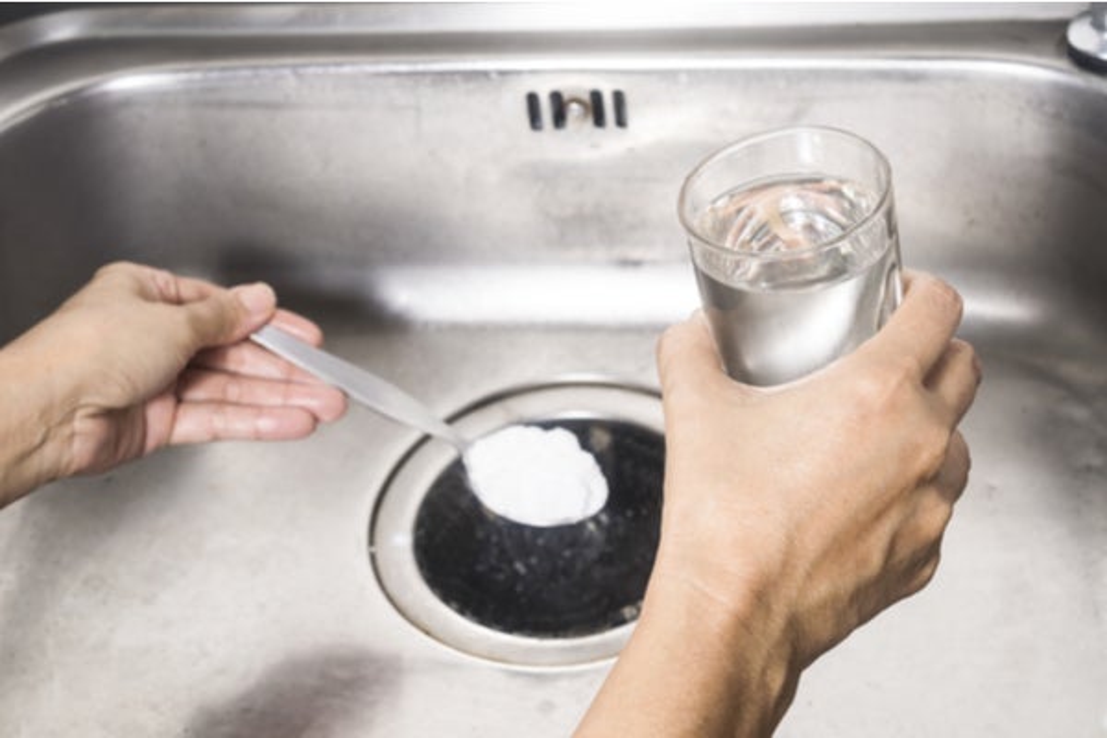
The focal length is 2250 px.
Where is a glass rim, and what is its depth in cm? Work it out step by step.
Location: (796, 251)
Endpoints: (678, 211), (890, 178)
Span in the image = sqrt((890 - 678)**2 + (211 - 178)**2) = 215 px
Real span ~ 6.5 cm
Depth = focal length * real span / span in the image = 2250 * 6.5 / 215 = 68.0 cm
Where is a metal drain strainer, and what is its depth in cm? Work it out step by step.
Location: (519, 561)
Endpoints: (404, 613), (663, 447)
Span in the image = sqrt((663 - 404)**2 + (613 - 447)**2) = 308 px
Real span ~ 12.0 cm
Depth = focal length * real span / span in the image = 2250 * 12.0 / 308 = 87.7 cm
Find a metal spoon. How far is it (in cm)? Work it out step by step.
Location: (358, 384)
Endpoints: (257, 331), (467, 443)
Span in the image = sqrt((467 - 257)**2 + (443 - 331)**2) = 238 px
Real span ~ 9.6 cm
Depth = focal length * real span / span in the image = 2250 * 9.6 / 238 = 90.8 cm
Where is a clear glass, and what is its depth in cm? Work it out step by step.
Location: (792, 249)
Endpoints: (783, 382), (801, 128)
Span in the image = sqrt((801 - 783)**2 + (382 - 128)**2) = 255 px
Real span ~ 7.9 cm
Depth = focal length * real span / span in the image = 2250 * 7.9 / 255 = 69.7 cm
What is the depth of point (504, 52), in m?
0.928
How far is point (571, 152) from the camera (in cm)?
94.1
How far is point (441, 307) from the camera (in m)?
0.990
